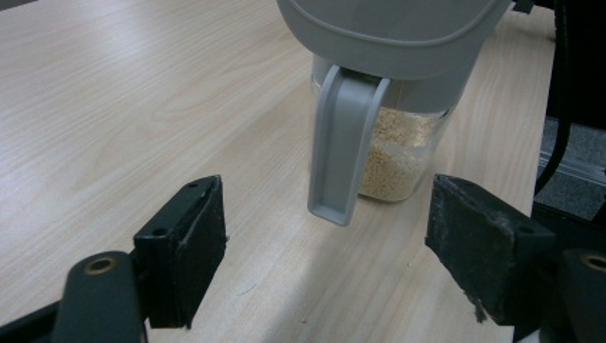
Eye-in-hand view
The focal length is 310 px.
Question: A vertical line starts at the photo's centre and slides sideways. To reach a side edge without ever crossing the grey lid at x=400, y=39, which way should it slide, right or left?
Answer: left

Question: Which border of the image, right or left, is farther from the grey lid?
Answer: left

